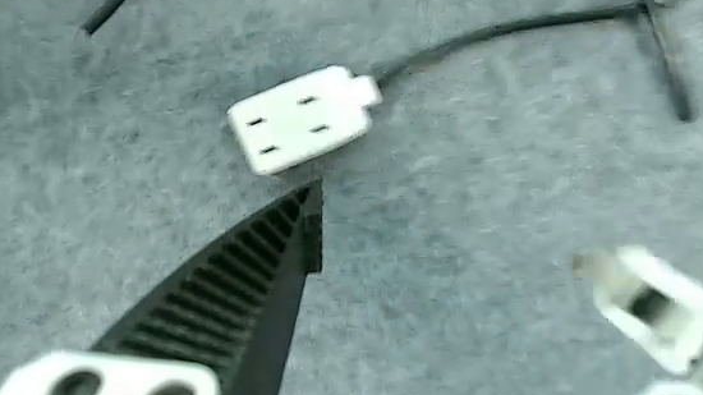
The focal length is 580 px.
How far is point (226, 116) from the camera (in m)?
0.244
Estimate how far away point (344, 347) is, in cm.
24.7
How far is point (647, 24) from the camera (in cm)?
23.0
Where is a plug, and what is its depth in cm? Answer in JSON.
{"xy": [312, 114], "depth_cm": 22.2}
